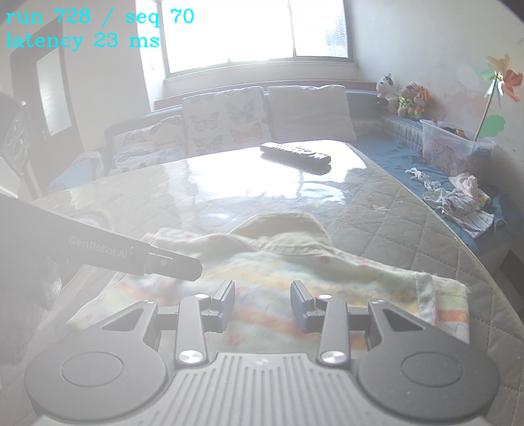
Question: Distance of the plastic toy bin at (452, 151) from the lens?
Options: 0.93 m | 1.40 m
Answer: 0.93 m

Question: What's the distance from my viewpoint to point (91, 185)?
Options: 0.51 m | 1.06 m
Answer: 0.51 m

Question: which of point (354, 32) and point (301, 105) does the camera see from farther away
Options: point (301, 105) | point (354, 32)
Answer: point (354, 32)

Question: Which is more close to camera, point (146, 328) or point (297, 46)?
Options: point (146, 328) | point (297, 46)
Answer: point (146, 328)

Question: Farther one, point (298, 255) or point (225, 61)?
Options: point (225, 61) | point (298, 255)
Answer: point (225, 61)

